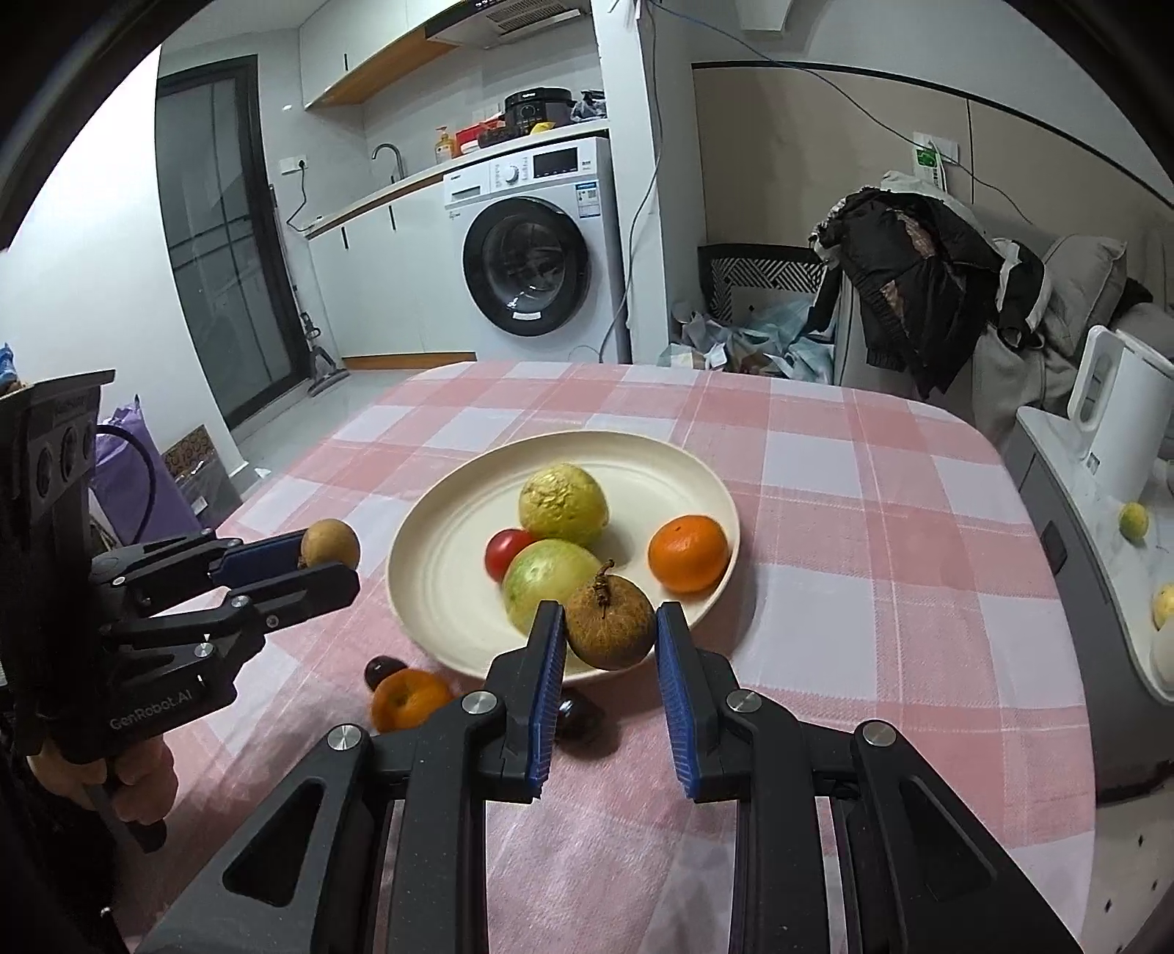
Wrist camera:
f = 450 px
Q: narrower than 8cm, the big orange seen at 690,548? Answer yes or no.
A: yes
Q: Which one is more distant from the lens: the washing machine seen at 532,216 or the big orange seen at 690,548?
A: washing machine
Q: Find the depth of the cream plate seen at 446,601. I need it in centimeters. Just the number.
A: 24
